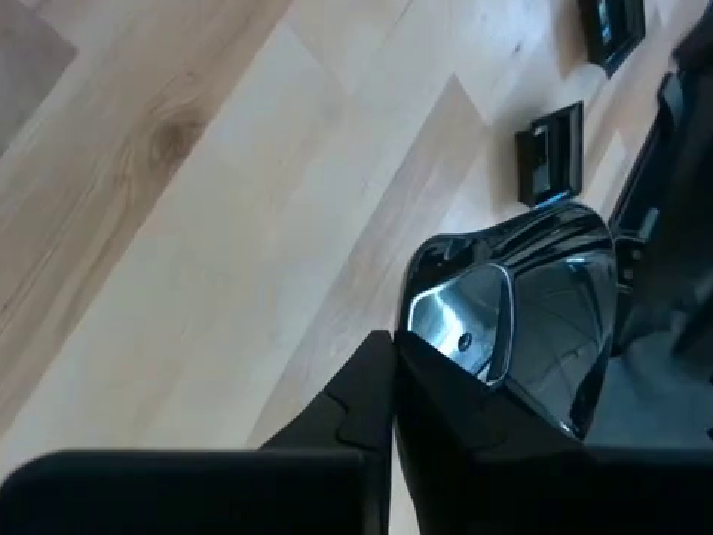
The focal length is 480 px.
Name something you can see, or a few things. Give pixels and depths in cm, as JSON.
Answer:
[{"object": "glossy black mini plate", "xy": [526, 320], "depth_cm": 12.6}]

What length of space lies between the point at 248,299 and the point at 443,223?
4.82 inches

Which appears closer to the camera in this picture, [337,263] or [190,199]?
[190,199]

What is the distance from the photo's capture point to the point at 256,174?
7.40 inches

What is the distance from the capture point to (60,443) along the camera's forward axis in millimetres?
161

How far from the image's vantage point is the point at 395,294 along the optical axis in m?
0.256

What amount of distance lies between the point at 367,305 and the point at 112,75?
148mm

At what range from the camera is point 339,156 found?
212 mm

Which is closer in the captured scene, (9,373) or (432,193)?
(9,373)

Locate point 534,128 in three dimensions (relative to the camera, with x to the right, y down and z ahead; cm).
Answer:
(10.7, -8.4, 29.2)

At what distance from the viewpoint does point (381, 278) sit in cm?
24.5

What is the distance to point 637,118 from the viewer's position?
407mm

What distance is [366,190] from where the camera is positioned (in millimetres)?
226

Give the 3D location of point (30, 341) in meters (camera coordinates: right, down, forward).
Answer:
(-0.103, 0.023, 0.148)

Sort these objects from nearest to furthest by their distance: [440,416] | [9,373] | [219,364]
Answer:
[440,416] → [9,373] → [219,364]

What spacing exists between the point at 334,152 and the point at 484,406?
0.159 meters

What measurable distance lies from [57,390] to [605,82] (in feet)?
1.281

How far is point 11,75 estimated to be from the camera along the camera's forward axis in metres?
0.132
